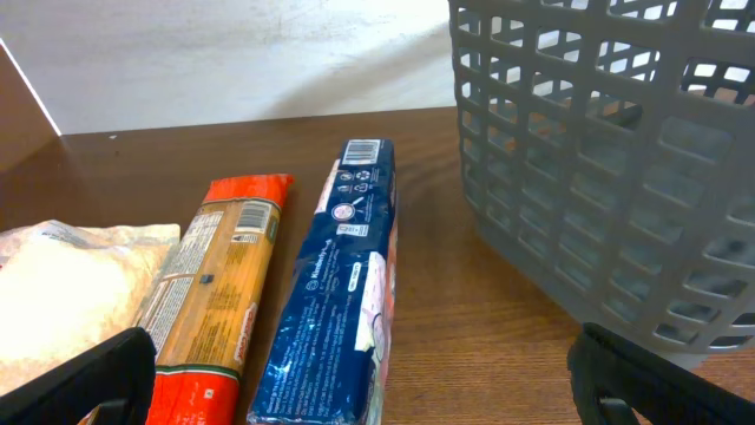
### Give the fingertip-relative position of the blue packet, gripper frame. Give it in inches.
1.0 left, 3.1 down and 2.0 forward

